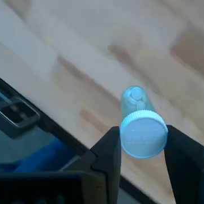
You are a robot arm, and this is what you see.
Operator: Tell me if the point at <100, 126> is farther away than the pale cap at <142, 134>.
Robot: yep
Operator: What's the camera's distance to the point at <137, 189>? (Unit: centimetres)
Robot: 27.5 centimetres
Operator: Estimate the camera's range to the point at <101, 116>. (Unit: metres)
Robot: 0.264 metres
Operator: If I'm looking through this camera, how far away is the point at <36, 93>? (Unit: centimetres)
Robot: 29.4 centimetres
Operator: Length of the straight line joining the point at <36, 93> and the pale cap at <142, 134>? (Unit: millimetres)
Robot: 236 millimetres
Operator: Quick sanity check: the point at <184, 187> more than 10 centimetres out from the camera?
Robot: nope
